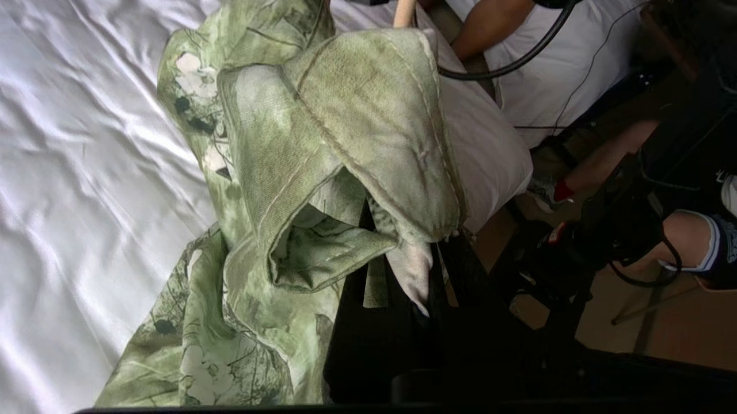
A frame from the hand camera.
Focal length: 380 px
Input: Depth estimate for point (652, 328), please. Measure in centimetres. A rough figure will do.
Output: Close to 157 cm.
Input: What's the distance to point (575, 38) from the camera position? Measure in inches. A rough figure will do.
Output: Point (575, 38) sits about 42 in away.
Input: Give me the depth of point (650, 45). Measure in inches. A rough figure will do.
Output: That's 44 in.
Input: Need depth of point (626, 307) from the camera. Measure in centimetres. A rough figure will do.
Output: Roughly 167 cm.
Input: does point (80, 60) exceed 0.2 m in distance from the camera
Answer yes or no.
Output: yes
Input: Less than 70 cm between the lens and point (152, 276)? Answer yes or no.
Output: yes
